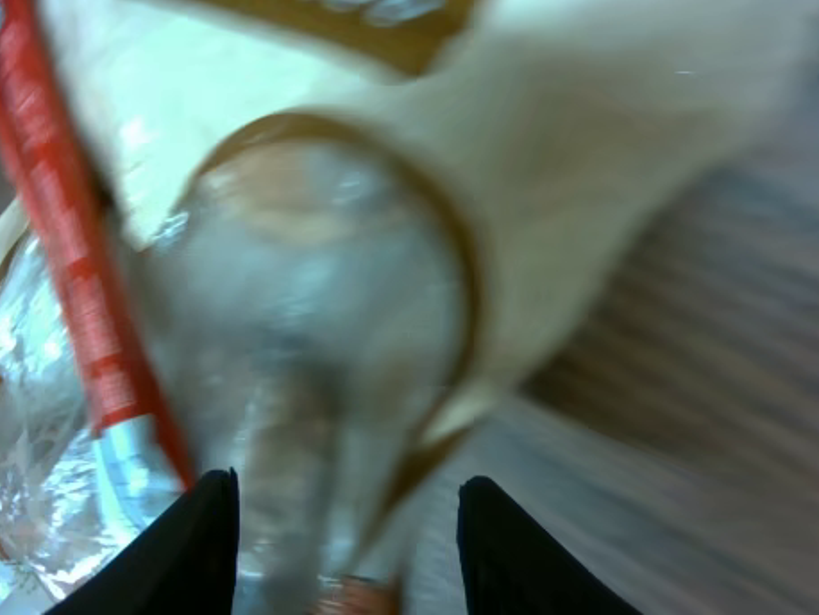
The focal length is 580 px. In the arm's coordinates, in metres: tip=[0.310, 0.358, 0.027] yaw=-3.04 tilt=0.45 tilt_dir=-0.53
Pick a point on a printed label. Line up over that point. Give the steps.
Printed label: at (385, 13)
Where the gripper would land: (382, 465)
Error right in the image ≈ 0.001 m
Error up in the image ≈ 0.078 m
Image right, in the arm's axes = (cos(yaw), sin(yaw)) = (cos(-3.04), sin(-3.04)) = (-0.995, -0.101)
Image up, in the arm's axes = (-sin(yaw), cos(yaw)) = (0.101, -0.995)
Move = error right × image right + error up × image up = 0.001 × (-0.995, -0.101) + 0.078 × (0.101, -0.995) = (0.007, -0.078) m
New position = tip + move = (0.310, 0.358) + (0.007, -0.078) = (0.317, 0.280) m
Distance to move = √(0.007² + (-0.078)²) = 0.078 m
Already lined up (within 0.02 m)? 0.078 ≥ 0.02, so no
